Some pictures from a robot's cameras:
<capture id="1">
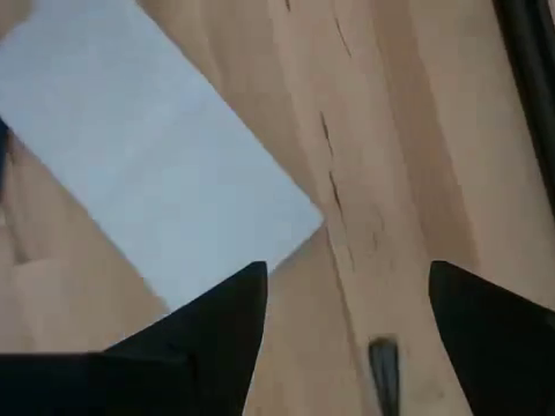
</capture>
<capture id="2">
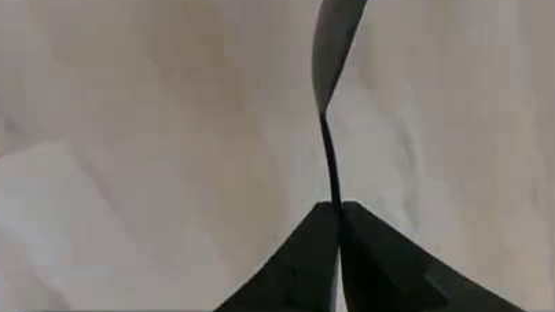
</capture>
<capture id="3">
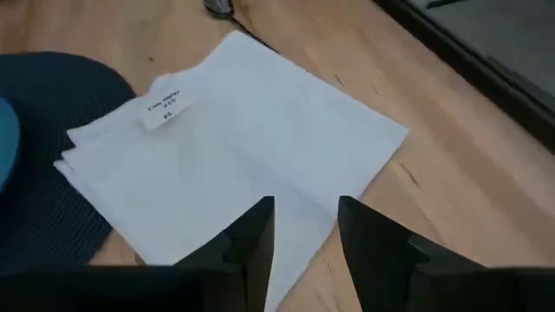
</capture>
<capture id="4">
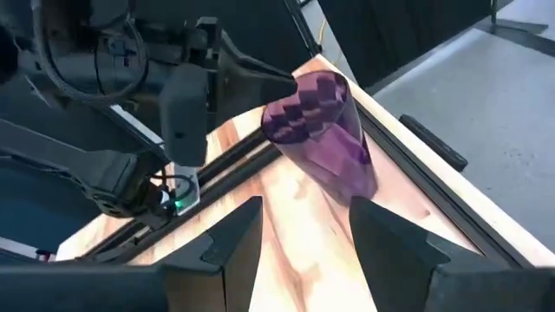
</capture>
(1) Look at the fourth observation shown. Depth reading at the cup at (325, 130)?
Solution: Around 0.242 metres
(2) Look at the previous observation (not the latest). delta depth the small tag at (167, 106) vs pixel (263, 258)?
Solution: Around 0.223 metres
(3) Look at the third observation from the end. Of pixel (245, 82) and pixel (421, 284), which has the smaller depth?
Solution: Pixel (421, 284)
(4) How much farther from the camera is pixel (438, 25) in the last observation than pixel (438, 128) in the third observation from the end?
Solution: 1.233 metres
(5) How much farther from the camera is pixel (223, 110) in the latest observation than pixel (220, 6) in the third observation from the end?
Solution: 0.112 metres
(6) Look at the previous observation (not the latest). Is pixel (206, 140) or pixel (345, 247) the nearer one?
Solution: Pixel (345, 247)
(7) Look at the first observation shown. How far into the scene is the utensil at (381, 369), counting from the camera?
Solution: Around 0.235 metres
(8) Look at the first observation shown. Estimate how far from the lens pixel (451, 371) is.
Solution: Around 0.227 metres
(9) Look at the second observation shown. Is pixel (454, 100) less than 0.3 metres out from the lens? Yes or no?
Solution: Yes
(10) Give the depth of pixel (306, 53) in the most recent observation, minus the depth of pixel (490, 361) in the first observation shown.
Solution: 1.205 metres
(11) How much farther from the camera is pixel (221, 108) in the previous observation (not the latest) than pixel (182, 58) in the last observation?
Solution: 0.082 metres
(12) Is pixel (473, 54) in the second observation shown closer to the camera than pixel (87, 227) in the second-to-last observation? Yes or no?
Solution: Yes
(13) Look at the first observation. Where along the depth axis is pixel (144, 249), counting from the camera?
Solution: Around 0.262 metres
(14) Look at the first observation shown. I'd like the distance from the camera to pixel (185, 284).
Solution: Around 0.257 metres
